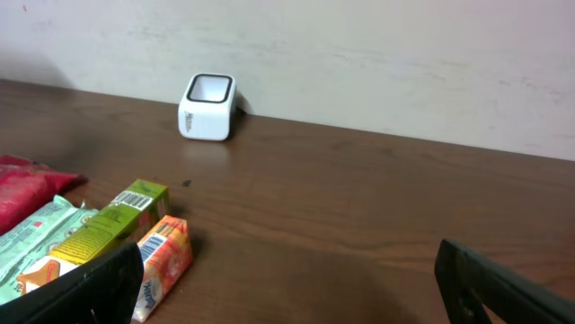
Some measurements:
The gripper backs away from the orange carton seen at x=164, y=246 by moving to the right.
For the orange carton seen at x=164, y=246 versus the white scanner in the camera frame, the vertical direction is down.
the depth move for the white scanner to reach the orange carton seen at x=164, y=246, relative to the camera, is closer
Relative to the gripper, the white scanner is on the left.
